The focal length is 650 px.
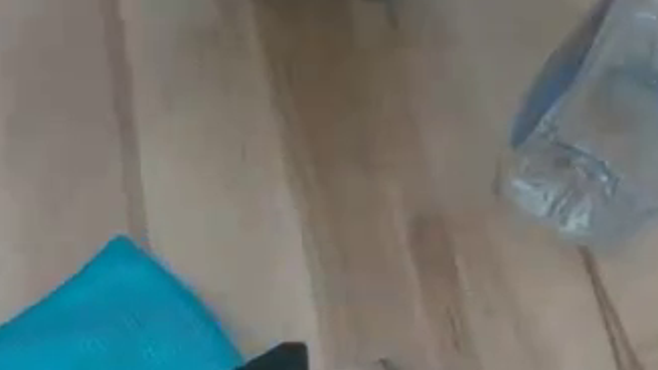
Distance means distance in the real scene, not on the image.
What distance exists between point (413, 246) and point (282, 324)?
5.4cm

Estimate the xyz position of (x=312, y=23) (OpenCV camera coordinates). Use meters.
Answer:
(-0.005, -0.064, 0.270)

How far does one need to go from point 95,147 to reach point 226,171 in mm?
45

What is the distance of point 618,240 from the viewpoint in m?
0.24

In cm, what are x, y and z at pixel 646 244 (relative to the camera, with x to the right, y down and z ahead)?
(12.2, 2.2, 23.6)

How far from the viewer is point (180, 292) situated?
218 millimetres

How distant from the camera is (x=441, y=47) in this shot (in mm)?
269

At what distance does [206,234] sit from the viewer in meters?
0.23

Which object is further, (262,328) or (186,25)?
(186,25)

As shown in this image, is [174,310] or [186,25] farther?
[186,25]

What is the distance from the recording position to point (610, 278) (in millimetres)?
230

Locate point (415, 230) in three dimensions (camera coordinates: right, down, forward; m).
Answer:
(0.032, 0.016, 0.236)

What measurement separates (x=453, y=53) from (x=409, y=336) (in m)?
0.12

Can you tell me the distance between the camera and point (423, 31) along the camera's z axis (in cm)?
27.2

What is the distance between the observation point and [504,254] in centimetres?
23.3

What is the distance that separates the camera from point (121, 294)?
0.22 metres

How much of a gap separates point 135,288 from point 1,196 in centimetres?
5.8

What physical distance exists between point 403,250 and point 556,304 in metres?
0.06

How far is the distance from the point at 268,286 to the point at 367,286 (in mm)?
33

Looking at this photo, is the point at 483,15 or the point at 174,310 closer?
the point at 174,310

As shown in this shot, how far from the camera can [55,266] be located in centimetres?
22.6
